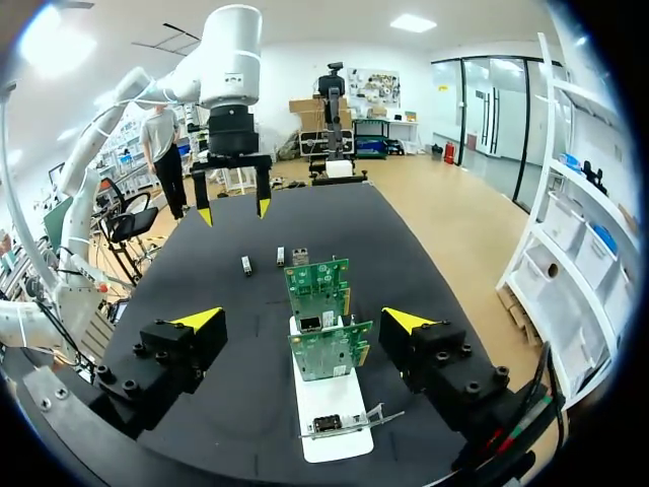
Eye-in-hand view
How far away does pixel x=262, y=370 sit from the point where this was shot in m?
Looks like 0.25 metres.
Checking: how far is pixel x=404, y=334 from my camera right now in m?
Approximately 0.08 metres.
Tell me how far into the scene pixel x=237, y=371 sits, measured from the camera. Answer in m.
I'd estimate 0.24 metres.
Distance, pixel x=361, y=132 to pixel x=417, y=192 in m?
It's about 1.97 metres.
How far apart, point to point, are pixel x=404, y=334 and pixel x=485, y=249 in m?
2.03 metres or so.
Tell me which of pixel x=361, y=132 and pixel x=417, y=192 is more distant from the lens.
Pixel x=361, y=132 sits farther back.
